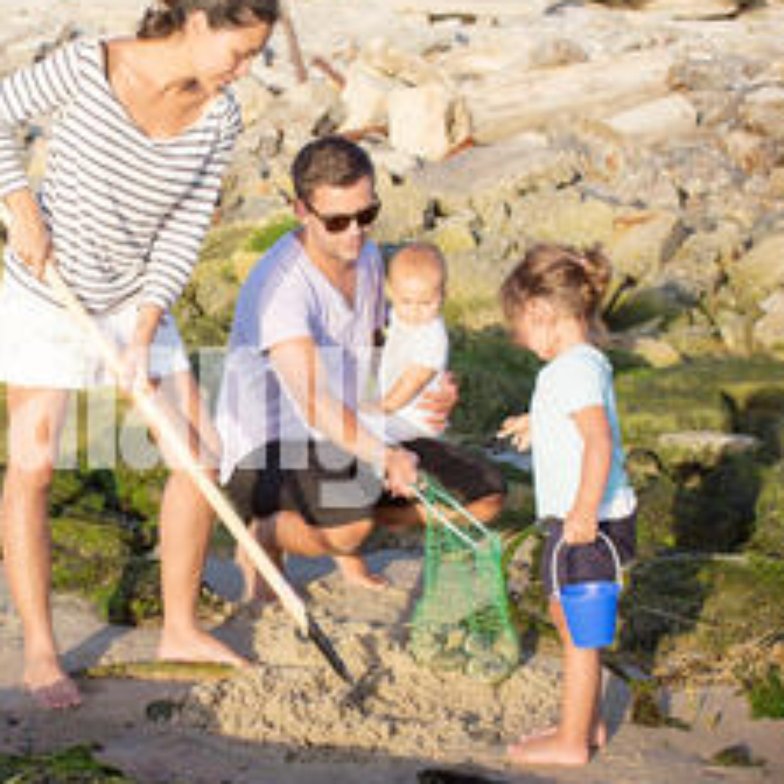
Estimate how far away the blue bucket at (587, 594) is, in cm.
376.4
